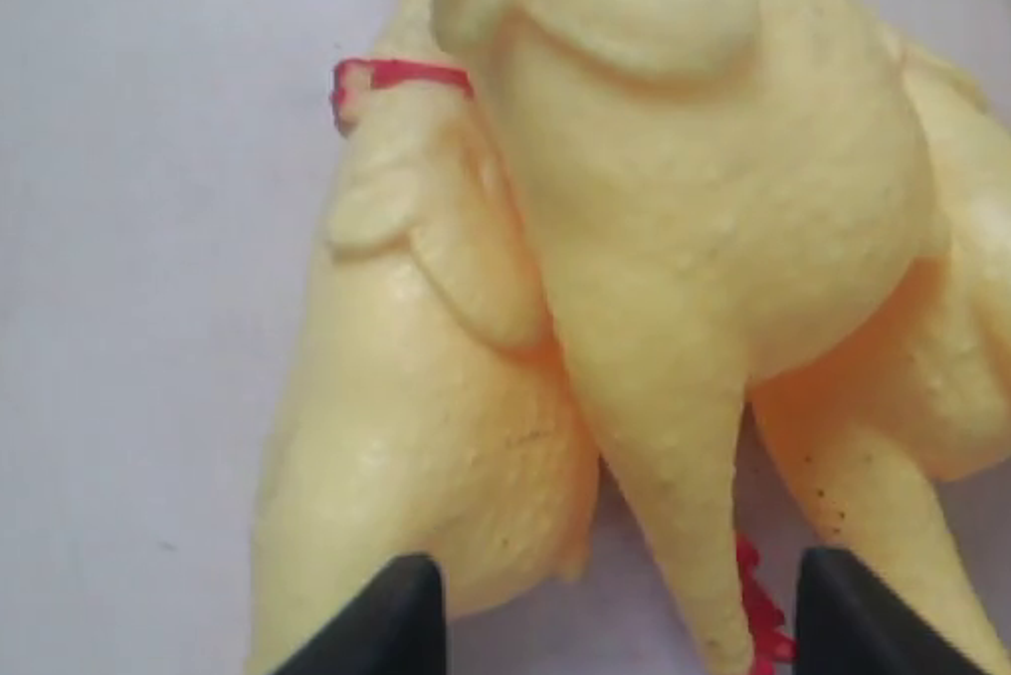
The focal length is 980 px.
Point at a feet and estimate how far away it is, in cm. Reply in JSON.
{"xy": [765, 612], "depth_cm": 26.9}
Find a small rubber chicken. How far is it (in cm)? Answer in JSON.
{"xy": [432, 433], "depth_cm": 18.8}
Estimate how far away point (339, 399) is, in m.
0.19
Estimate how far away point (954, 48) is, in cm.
28.8
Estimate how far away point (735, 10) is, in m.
0.15
